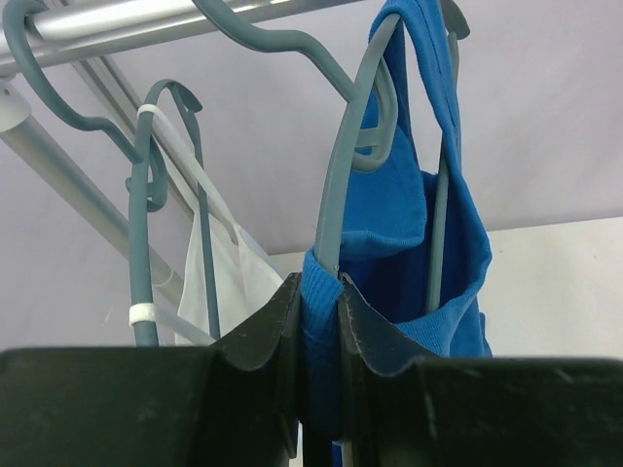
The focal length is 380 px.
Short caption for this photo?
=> Gripper at hanging clothes
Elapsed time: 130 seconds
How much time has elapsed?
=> 130 seconds have elapsed.
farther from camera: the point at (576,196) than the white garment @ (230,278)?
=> Yes
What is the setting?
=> It is a metal clothes rack in front of a plain, pale wall.
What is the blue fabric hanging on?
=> The blue fabric is hanging on a grey-green hanger.
